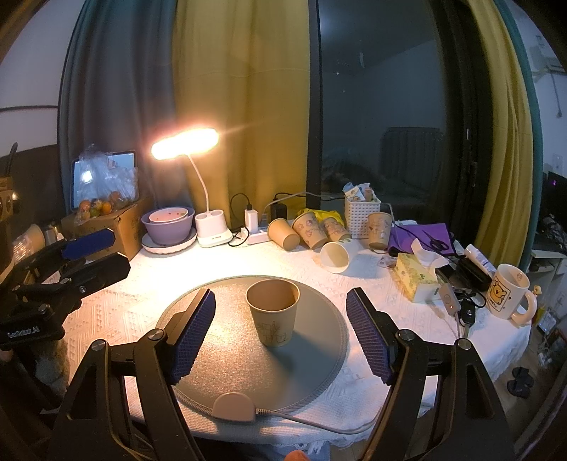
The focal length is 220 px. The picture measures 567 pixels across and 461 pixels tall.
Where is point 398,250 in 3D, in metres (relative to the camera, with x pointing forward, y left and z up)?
(0.517, -0.310, -0.049)

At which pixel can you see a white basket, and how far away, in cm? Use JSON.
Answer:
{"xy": [361, 216], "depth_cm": 61.2}

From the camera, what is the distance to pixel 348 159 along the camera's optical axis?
82.4 cm

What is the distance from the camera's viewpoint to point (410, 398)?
40mm

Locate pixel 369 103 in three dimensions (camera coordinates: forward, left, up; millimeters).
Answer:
(769, -382, 557)

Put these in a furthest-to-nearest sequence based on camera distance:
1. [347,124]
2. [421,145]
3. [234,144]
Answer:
1. [421,145]
2. [347,124]
3. [234,144]

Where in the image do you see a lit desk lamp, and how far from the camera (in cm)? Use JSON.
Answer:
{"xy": [184, 144], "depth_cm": 43.3}

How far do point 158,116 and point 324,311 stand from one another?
66.3 centimetres

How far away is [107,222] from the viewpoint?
16.98 inches

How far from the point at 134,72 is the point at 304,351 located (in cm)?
84.9

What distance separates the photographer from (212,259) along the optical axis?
543 mm

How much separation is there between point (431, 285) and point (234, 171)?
1.930ft

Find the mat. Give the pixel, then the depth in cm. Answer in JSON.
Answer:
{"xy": [227, 358], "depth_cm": 26.7}

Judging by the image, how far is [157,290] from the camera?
0.400m

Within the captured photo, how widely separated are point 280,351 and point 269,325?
0.186 feet

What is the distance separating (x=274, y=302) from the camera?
321mm

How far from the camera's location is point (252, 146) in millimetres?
603

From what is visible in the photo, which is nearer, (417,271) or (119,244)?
(417,271)

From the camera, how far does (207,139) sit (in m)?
0.445

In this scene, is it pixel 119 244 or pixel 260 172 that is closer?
pixel 119 244
